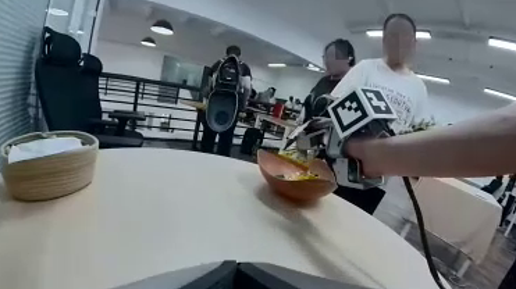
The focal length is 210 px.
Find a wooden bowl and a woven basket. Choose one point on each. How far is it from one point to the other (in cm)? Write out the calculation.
Wooden bowl: pixel (303, 191), depth ≈ 50.0 cm
Woven basket: pixel (61, 174), depth ≈ 32.5 cm
Difference in the image plane ≈ 49.2 cm
Depth difference = 50.0 - 32.5 = 17.5 cm
Straight-line distance = sqrt(difference in the image plane^2 + depth difference^2) = sqrt(49.2^2 + 17.5^2) = 52.2 cm
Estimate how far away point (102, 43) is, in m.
3.240
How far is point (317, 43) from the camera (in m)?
3.964
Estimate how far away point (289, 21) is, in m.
3.470
